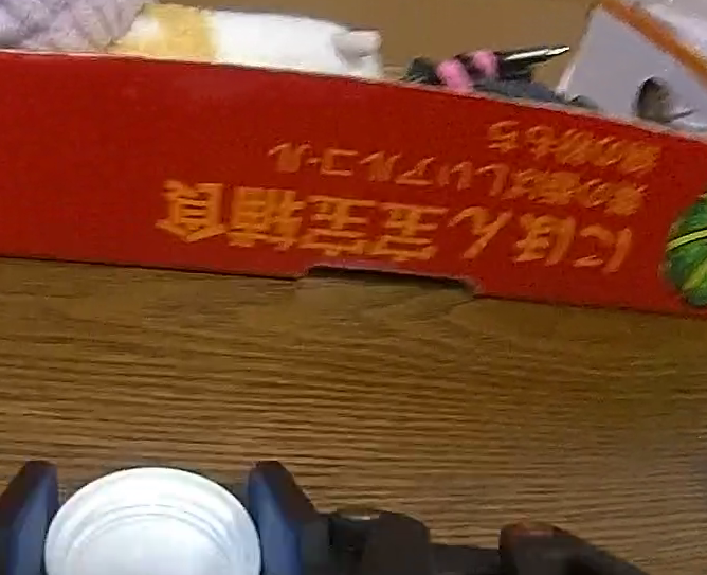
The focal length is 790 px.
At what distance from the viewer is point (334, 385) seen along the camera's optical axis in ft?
0.704

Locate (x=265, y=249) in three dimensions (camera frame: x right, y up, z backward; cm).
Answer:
(-2.7, 1.2, -24.1)

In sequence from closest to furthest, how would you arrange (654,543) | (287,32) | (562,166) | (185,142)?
(654,543) → (185,142) → (562,166) → (287,32)

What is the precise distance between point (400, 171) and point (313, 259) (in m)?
0.040

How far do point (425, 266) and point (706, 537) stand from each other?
120 mm

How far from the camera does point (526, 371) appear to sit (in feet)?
0.779

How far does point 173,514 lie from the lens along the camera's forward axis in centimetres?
13.6

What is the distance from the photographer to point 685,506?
20.1cm

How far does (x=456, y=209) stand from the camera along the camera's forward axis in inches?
9.45

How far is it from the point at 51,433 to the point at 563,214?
16.6cm

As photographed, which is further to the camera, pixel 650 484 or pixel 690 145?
pixel 690 145

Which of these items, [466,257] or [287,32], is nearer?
[466,257]

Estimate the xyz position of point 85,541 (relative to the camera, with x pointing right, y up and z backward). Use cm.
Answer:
(-4.6, -4.5, -12.8)

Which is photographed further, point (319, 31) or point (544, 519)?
point (319, 31)

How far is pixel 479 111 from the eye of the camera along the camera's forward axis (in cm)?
22.1

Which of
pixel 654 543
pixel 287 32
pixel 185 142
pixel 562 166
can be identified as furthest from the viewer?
pixel 287 32

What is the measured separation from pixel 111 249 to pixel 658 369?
183mm

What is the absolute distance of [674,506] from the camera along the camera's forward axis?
0.659ft

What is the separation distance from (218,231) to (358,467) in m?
0.086

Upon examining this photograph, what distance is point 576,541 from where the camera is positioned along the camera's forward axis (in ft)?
0.330

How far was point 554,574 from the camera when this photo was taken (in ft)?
0.303

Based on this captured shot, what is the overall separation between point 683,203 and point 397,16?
231 mm

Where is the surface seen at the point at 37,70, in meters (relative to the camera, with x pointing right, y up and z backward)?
(-0.083, 0.060, -0.195)
